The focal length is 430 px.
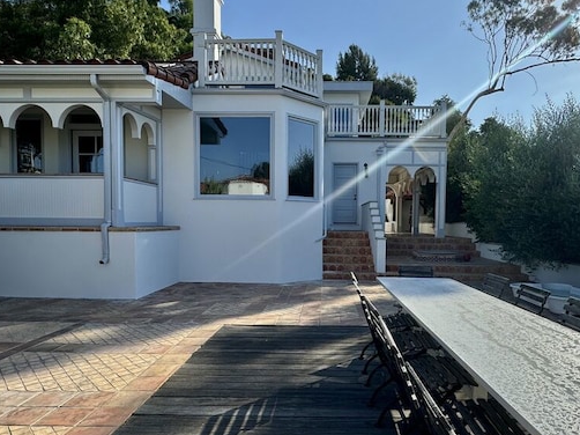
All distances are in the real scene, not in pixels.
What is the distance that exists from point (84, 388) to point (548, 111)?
9.76 metres

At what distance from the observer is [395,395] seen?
3.32 meters

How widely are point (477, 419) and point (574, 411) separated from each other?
1.91 ft

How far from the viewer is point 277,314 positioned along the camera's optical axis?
6492mm

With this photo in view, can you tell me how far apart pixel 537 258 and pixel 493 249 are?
7.55 ft

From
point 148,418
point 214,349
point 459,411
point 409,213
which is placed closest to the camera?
point 459,411

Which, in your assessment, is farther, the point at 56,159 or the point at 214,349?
the point at 56,159

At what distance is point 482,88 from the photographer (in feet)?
64.9

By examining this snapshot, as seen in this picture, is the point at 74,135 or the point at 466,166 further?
the point at 466,166

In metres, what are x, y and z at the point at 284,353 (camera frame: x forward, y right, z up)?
(4.47, -0.05, -1.44)

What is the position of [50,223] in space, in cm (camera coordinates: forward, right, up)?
(816, -448, -13)

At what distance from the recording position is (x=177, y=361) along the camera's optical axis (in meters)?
4.29

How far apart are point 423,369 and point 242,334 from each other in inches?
110

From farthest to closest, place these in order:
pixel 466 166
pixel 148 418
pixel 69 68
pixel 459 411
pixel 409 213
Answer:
1. pixel 409 213
2. pixel 466 166
3. pixel 69 68
4. pixel 148 418
5. pixel 459 411

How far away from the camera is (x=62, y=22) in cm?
1687

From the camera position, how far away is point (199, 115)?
9.50 metres

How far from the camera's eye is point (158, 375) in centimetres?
391

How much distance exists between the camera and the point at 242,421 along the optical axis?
2904 millimetres

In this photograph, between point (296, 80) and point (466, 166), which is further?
point (466, 166)

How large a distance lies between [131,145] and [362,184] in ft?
23.4

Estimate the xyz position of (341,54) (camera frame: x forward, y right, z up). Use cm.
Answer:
(3925, 468, 1460)

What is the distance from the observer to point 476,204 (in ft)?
37.4

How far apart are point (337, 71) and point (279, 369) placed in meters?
38.0
